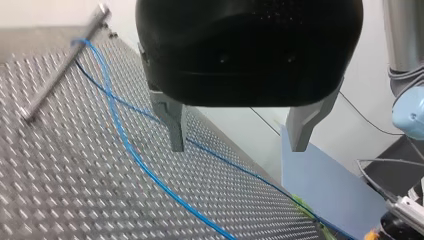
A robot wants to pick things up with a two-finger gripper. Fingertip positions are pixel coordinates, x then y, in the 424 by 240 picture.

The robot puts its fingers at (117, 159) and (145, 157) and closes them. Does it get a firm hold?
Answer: Yes

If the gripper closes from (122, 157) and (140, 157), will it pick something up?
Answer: Yes

